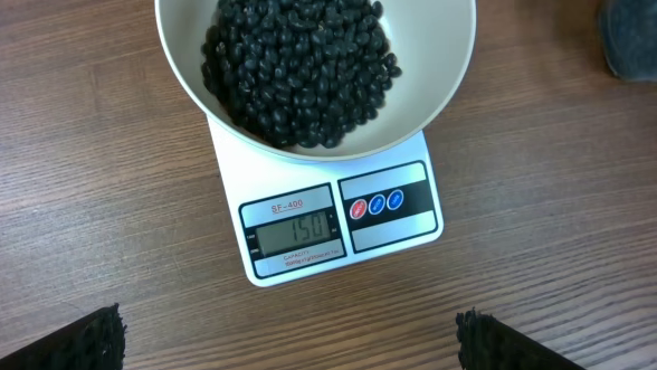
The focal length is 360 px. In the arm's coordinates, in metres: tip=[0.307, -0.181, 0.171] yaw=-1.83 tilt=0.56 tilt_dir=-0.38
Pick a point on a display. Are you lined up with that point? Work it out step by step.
Display: pixel (285, 235)
Going straight down, the gripper lands at: (281, 272)
Gap right in the picture ~ 0.003 m
Gap up in the picture ~ 0.027 m
Picture right, in the arm's axes = (cos(yaw), sin(yaw)) = (cos(-1.83), sin(-1.83)) = (-0.256, -0.967)
Picture up, in the arm's axes = (-sin(yaw), cos(yaw)) = (0.967, -0.256)
Move = gap right * picture right + gap up * picture up = 0.003 * (-0.256, -0.967) + 0.027 * (0.967, -0.256) = (0.025, -0.010) m
Target = tip + move = (0.307, -0.181) + (0.025, -0.010) = (0.332, -0.191) m
Length of the move = sqrt(0.025**2 + (-0.010)**2) = 0.027 m
Lined up (within 0.02 m)? 0.027 >= 0.02, so no
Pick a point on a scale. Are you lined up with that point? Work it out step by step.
Scale: pixel (325, 214)
Going straight down, the gripper lands at: (281, 272)
Gap right in the picture ~ 0.031 m
Gap up in the picture ~ 0.041 m
Picture right, in the arm's axes = (cos(yaw), sin(yaw)) = (cos(-1.83), sin(-1.83)) = (-0.256, -0.967)
Picture up, in the arm's axes = (-sin(yaw), cos(yaw)) = (0.967, -0.256)
Move = gap right * picture right + gap up * picture up = 0.031 * (-0.256, -0.967) + 0.041 * (0.967, -0.256) = (0.032, -0.040) m
Target = tip + move = (0.307, -0.181) + (0.032, -0.040) = (0.339, -0.221) m
Length of the move = sqrt(0.032**2 + (-0.040)**2) = 0.051 m
Lined up (within 0.02 m)? 0.051 >= 0.02, so no
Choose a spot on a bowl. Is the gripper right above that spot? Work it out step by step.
Bowl: pixel (429, 26)
Going straight down, the gripper lands at: (281, 272)
Gap right in the picture ~ 0.089 m
Gap up in the picture ~ 0.157 m
Picture right, in the arm's axes = (cos(yaw), sin(yaw)) = (cos(-1.83), sin(-1.83)) = (-0.256, -0.967)
Picture up, in the arm's axes = (-sin(yaw), cos(yaw)) = (0.967, -0.256)
Move = gap right * picture right + gap up * picture up = 0.089 * (-0.256, -0.967) + 0.157 * (0.967, -0.256) = (0.129, -0.126) m
Target = tip + move = (0.307, -0.181) + (0.129, -0.126) = (0.436, -0.307) m
Length of the move = sqrt(0.129**2 + (-0.126)**2) = 0.180 m
Lined up (within 0.02 m)? 0.180 >= 0.02, so no
